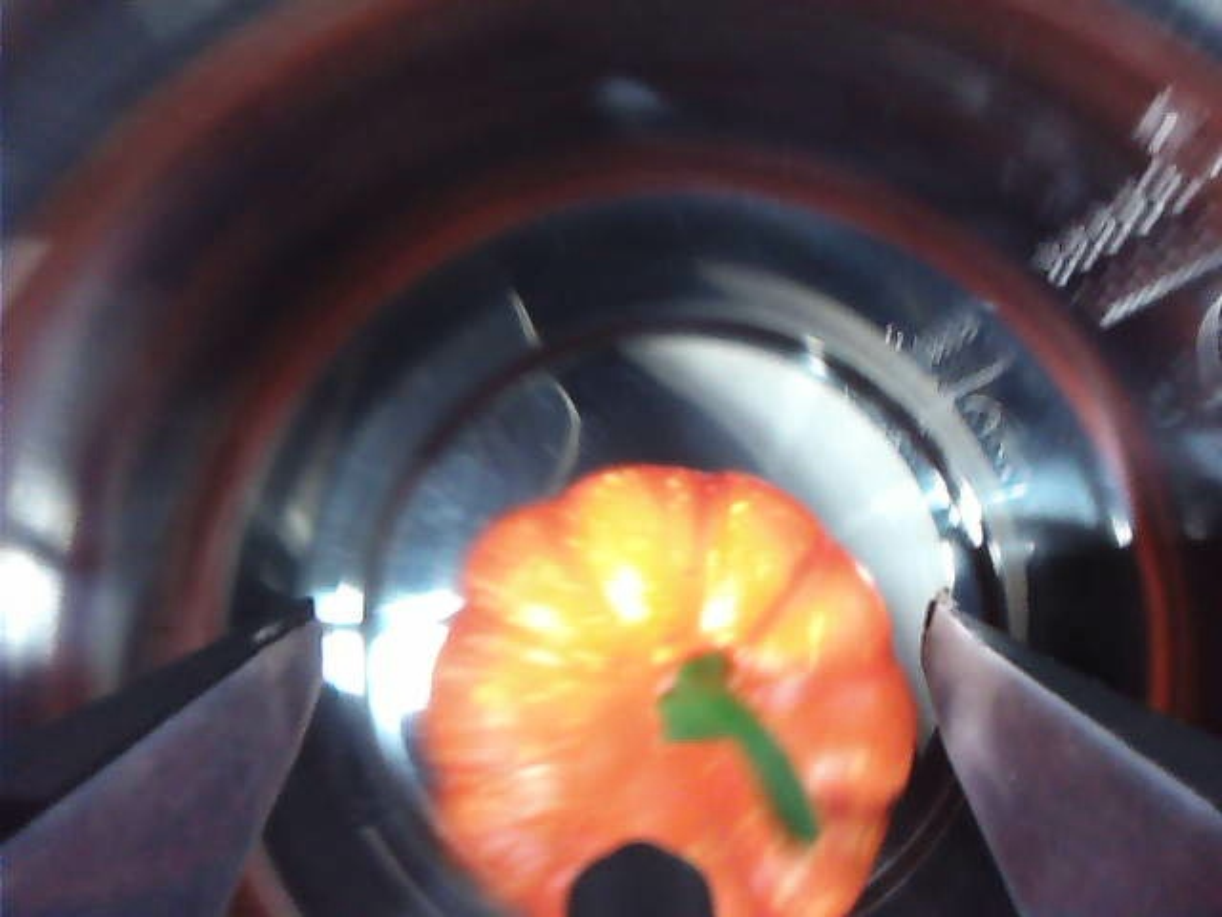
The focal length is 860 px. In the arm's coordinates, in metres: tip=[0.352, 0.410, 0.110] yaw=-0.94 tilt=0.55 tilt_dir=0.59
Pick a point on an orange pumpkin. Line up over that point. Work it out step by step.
Orange pumpkin: pixel (667, 688)
Where the gripper would land: (625, 622)
Error right in the picture: about 0.005 m
Error up in the picture: about -0.009 m
Picture right, in the arm's axes = (cos(yaw), sin(yaw)) = (cos(-0.94), sin(-0.94)) = (0.590, -0.808)
Picture up, in the arm's axes = (-sin(yaw), cos(yaw)) = (0.808, 0.590)
Move = error right * picture right + error up * picture up = 0.005 * (0.590, -0.808) + (-0.009) * (0.808, 0.590) = (-0.004, -0.009) m
Goal = tip + move = (0.352, 0.410) + (-0.004, -0.009) = (0.348, 0.401) m
Length of the move = sqrt((-0.004)^2 + (-0.009)^2) = 0.010 m
Lined up already (within 0.02 m)? 0.010 < 0.02, so yes
